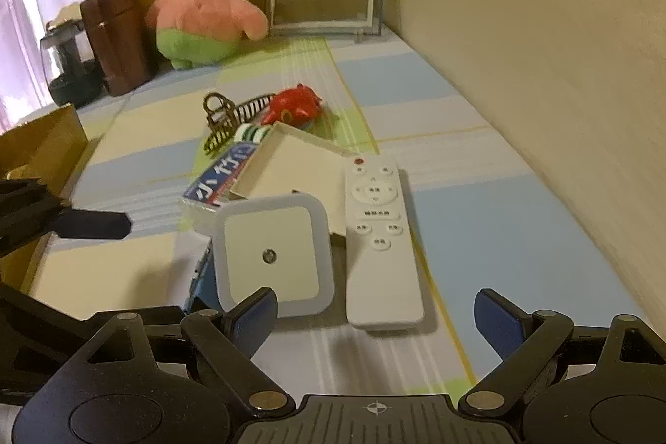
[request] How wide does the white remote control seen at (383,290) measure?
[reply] ~3.9 cm
